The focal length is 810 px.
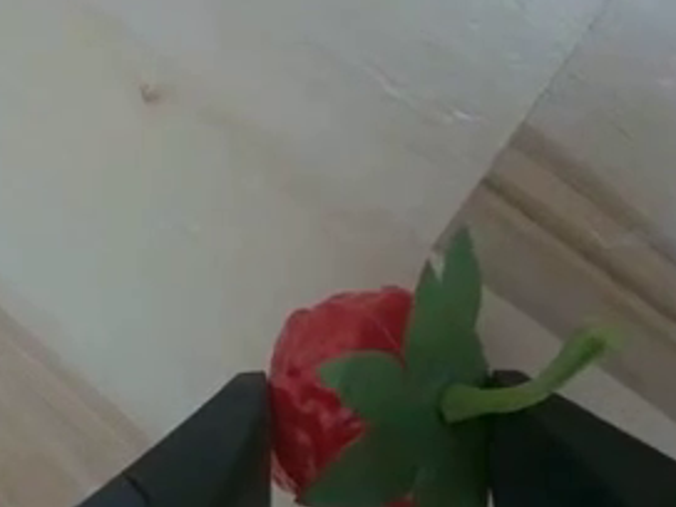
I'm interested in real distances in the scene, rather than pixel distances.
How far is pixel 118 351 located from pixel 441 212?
59 mm

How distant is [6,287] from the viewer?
13.9 centimetres

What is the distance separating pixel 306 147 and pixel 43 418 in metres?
0.066

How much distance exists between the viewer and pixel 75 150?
0.442ft

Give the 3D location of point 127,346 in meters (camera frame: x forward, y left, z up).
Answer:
(0.135, 0.035, -0.016)

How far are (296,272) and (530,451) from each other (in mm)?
52

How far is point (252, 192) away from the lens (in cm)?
12.9

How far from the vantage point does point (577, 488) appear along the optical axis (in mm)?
77

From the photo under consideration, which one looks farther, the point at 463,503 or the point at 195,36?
the point at 195,36

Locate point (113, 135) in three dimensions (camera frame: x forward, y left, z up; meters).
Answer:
(0.133, 0.037, 0.020)

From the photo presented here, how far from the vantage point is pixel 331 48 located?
125 mm

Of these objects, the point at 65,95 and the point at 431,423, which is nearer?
the point at 431,423

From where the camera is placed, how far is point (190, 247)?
13.2cm

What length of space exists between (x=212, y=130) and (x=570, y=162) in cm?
5.5

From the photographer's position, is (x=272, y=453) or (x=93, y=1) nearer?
(x=272, y=453)

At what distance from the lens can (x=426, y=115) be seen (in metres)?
0.123

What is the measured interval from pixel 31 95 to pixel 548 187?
8.6 centimetres

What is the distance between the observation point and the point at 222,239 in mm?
131

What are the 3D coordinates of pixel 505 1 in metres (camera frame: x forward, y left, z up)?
(0.119, -0.024, 0.037)

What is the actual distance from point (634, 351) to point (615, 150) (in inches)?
1.15

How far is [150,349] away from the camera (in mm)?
134
